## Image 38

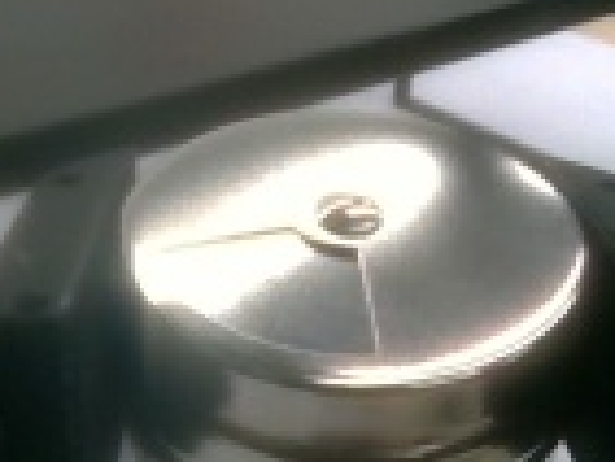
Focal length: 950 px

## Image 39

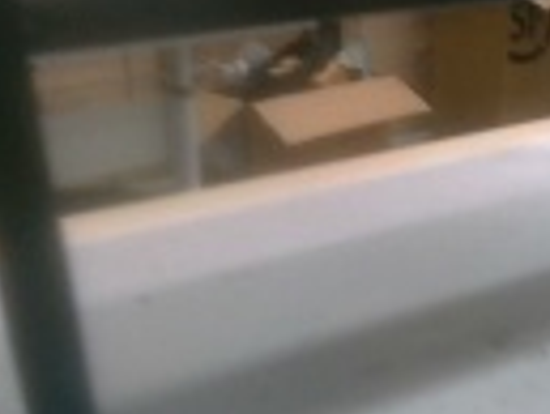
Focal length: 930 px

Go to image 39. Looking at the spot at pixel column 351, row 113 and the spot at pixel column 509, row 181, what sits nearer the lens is the spot at pixel column 509, row 181.
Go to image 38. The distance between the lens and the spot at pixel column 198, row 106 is 7.7 inches.
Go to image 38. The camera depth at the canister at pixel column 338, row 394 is 2.5 inches.
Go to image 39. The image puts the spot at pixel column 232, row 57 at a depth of 106.2 inches.
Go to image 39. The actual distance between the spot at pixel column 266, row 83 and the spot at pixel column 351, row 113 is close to 9.8 inches.
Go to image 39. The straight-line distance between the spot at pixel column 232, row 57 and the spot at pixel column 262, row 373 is 95.2 inches.
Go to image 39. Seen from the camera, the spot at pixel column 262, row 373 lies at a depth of 13.1 inches.
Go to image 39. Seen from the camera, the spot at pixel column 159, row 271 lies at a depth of 16.7 inches.
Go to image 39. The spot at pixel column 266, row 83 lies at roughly 99.6 inches from the camera.
